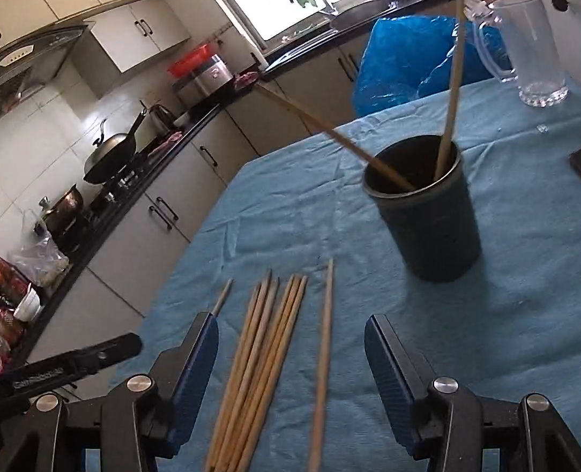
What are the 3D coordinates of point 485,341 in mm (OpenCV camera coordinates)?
(140, 76, 198)

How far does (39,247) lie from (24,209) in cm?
51.8

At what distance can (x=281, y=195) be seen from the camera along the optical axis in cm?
53.6

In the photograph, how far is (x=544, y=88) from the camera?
0.314 metres

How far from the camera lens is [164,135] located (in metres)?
1.872

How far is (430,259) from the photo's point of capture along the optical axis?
244 millimetres

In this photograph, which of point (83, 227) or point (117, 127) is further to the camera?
point (117, 127)

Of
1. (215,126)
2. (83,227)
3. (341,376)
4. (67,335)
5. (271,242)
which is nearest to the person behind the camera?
(341,376)

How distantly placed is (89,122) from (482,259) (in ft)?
6.427

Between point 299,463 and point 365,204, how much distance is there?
296 mm

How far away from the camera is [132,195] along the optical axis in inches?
45.30

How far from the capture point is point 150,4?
5.365 ft

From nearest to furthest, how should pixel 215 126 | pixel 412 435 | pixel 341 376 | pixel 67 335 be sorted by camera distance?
1. pixel 412 435
2. pixel 341 376
3. pixel 67 335
4. pixel 215 126

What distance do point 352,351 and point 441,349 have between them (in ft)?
0.248

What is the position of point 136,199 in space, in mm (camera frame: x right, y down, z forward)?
(-594, -141, 1173)

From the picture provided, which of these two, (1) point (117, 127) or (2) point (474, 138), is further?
(1) point (117, 127)

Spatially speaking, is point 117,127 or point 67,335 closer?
point 67,335

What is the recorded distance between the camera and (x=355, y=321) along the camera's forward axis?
281mm

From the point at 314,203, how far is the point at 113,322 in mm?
895

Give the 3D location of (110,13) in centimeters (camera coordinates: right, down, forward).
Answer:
(-104.4, -128.7, 136.8)

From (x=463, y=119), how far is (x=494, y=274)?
0.916 feet

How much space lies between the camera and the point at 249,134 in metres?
1.791

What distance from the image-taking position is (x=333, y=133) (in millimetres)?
251
